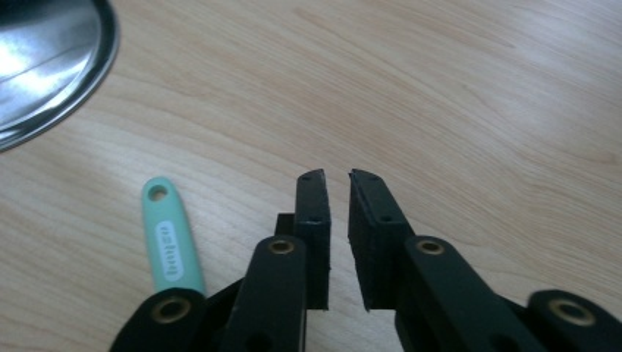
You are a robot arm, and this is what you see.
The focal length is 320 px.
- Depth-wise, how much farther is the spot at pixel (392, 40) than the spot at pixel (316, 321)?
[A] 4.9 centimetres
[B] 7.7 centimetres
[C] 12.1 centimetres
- B
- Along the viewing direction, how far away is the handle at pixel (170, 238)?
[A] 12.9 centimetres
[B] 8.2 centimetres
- A
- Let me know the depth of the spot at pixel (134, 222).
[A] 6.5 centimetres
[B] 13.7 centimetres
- B
